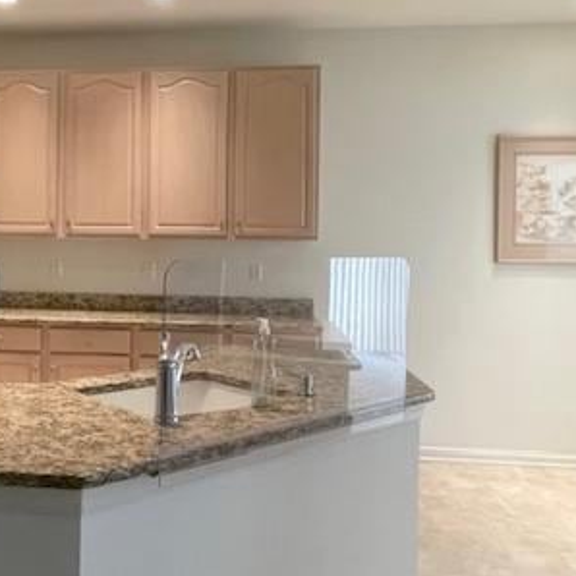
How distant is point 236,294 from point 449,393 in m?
1.45

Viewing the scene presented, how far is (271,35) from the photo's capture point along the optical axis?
16.5 feet

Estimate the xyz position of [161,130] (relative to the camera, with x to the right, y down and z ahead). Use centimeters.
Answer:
(-75, -93, 465)

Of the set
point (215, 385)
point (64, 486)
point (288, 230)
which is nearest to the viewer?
point (64, 486)

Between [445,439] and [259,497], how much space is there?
3485 mm

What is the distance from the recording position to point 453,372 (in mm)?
5242

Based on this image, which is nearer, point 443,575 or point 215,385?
point 215,385

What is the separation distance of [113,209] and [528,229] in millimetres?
2520

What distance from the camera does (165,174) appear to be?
4.67m

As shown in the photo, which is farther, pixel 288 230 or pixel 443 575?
pixel 288 230

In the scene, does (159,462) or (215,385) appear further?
(215,385)

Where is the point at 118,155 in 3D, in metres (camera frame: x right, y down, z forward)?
(-1.00, -0.79, 4.67)

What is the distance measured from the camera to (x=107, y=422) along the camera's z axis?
1890mm

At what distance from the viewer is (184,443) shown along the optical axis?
172 cm

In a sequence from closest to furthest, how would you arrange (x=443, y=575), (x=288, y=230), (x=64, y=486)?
(x=64, y=486), (x=443, y=575), (x=288, y=230)

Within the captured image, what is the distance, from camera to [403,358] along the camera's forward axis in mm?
2724

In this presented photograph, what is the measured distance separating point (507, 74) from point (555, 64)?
0.28m

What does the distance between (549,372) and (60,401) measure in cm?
382

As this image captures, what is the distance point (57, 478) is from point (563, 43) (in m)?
4.57

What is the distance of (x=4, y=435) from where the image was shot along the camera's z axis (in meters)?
1.71

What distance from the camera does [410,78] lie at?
16.8 feet

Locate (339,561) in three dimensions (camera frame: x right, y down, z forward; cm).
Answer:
(13, 73, 225)

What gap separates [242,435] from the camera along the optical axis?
182cm
